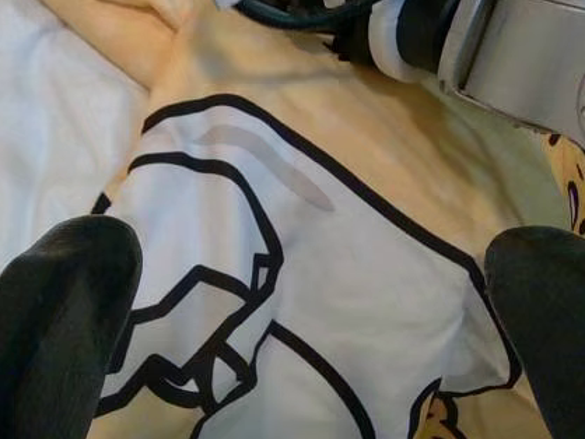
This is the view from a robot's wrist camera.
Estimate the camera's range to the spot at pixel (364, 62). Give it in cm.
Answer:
28.2 cm.
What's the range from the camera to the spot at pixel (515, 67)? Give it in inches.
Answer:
8.6 in.
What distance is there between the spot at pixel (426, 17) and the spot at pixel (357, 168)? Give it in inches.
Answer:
2.8 in.
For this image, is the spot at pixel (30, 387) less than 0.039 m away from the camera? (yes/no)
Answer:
No.
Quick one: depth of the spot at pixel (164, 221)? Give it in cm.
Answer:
22.9 cm.
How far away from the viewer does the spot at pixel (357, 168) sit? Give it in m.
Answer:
0.259 m.
